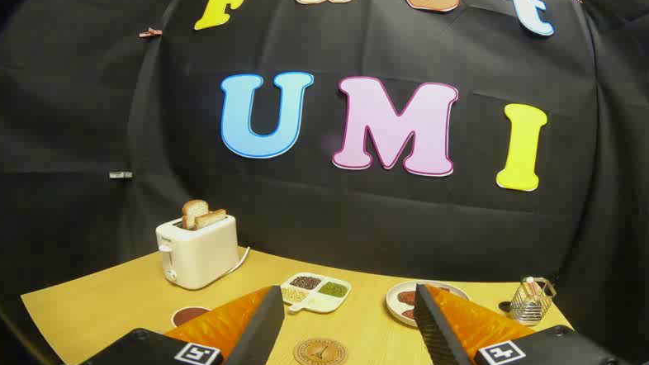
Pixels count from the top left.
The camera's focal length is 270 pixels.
Q: How much distance lies between the round brown coaster located at 320,354 and the white toaster located at 196,251, point to point (centimeters)? No need to be exact.
A: 36 cm.
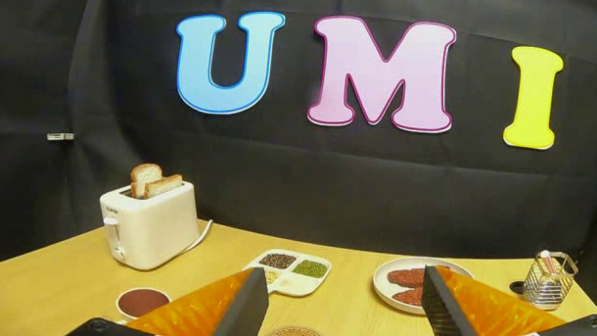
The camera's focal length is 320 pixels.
Q: How much distance lies between the point at 210,54 and the white cup located at 142,302, point to point (centimeters)? No need to be exact.
A: 72 cm.
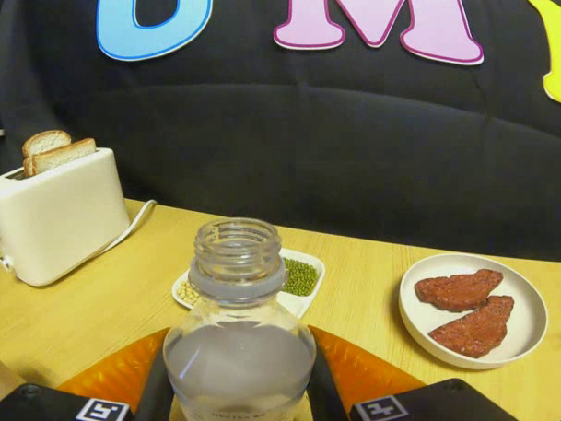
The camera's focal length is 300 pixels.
Q: How much distance lies between the bottle located at 238,355 and the point at 193,112, point to point (centimeters)? No need to be exact.
A: 50 cm.
